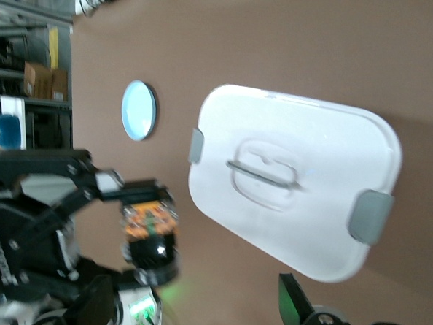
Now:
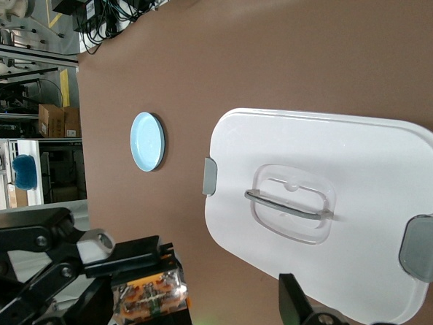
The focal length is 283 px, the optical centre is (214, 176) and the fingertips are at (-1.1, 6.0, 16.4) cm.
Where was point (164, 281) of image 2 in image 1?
[160, 209]
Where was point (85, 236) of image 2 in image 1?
[102, 171]
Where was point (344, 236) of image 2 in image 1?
[306, 205]
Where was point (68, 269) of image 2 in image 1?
[88, 194]
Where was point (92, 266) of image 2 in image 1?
[107, 195]
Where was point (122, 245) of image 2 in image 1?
[129, 183]
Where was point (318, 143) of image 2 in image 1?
[294, 123]
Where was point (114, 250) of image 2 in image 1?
[124, 186]
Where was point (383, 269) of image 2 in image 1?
[334, 233]
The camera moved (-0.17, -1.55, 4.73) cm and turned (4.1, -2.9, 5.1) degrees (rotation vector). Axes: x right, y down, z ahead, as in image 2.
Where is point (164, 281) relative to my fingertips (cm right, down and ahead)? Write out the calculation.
In image 1: (160, 209)
Lens distortion: small
With the camera's turn undone = (160, 209) rotated by (-4.1, 2.9, -5.1) degrees = (178, 233)
Disparity in y = 233 − 281 = -48 px
Pixels from centre = 233 − 176 = 57 px
Depth = (focal length × move down − pixels from centre × move ahead) ÷ disparity = (283 × (-1.55) − 57 × 4.73) ÷ (-48) = (-438.65 − 269.61) ÷ (-48) = -708.26 ÷ (-48) = 14.8 cm
Right of the camera = (x − centre x) × depth ÷ focal length = (164 − 214) × 14.8 ÷ 283 = -2.6 cm
Down from the camera = (y − centre y) × depth ÷ focal length = (281 − 176) × 14.8 ÷ 283 = 5.5 cm
From the fingertips = (right, down, depth) − fingertips = (-2.6, 5.5, 14.8) − (-1.1, 6.0, 16.4) = (-1.5, -0.5, -1.6) cm
If I closed now, would that point be between the fingertips? yes
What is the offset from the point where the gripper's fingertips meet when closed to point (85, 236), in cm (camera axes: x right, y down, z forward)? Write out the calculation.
In image 1: (102, 171)
Lens distortion: small
With the camera's turn undone = (102, 171) rotated by (-4.1, 2.9, -5.1) degrees = (119, 200)
Disparity in y = 200 − 236 = -36 px
Pixels from centre = 200 − 176 = 24 px
Depth = (focal length × move down − pixels from centre × move ahead) ÷ disparity = (283 × (-1.55) − 24 × 4.73) ÷ (-36) = (-438.65 − 113.52) ÷ (-36) = -552.17 ÷ (-36) = 15.3 cm
Right of the camera = (x − centre x) × depth ÷ focal length = (85 − 214) × 15.3 ÷ 283 = -7.0 cm
Down from the camera = (y − centre y) × depth ÷ focal length = (236 − 176) × 15.3 ÷ 283 = 3.2 cm
From the fingertips = (right, down, depth) − fingertips = (-7.0, 3.2, 15.3) − (-1.1, 6.0, 16.4) = (-5.9, -2.8, -1.1) cm
If I closed now, would that point be between the fingertips? no
